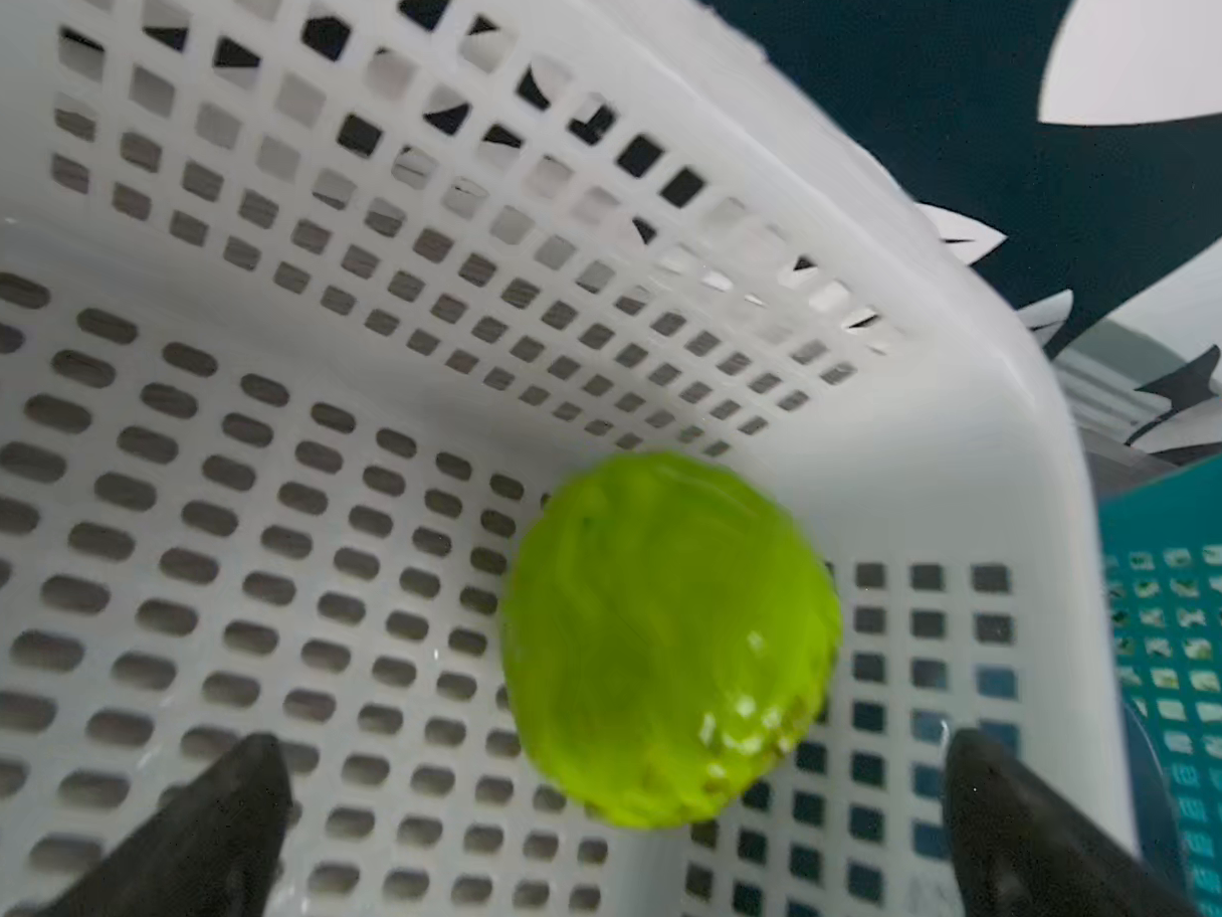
The bare green custard apple has a depth from the camera of 12.8 centimetres.
The span of the bare green custard apple from edge to edge is 6.7 centimetres.
The distance from the white basket seen at (97, 440) to the bare green custard apple seen at (667, 603) is 11.6 centimetres.
